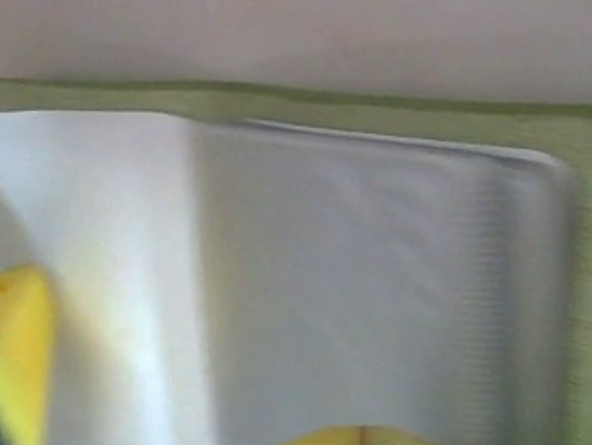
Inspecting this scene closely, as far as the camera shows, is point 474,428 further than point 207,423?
No

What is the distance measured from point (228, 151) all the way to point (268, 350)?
39mm

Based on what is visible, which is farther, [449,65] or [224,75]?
[224,75]

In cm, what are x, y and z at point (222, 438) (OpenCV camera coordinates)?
(-1.5, 4.6, 16.4)

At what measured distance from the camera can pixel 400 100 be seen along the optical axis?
4.37 inches

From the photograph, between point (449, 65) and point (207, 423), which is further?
point (207, 423)

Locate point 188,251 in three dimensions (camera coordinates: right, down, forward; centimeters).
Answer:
(-2.2, 0.6, 15.5)

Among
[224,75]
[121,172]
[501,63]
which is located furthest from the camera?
[121,172]

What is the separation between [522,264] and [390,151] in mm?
26

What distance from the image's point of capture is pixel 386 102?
112 millimetres

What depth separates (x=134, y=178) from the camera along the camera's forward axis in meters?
0.156

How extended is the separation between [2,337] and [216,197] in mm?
48

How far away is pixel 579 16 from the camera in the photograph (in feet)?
0.294

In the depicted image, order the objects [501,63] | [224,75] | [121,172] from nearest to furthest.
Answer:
[501,63] → [224,75] → [121,172]

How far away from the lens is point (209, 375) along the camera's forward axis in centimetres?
16.1

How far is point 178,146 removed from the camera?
5.85 inches

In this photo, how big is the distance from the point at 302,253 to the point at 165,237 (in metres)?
0.037

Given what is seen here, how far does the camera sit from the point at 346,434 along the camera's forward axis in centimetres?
8.8

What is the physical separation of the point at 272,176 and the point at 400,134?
2.9cm

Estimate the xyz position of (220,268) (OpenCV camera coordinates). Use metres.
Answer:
(-0.015, 0.009, 0.150)

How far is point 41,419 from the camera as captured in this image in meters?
0.163

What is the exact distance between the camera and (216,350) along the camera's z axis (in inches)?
6.20

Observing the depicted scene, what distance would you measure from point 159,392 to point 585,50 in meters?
0.120
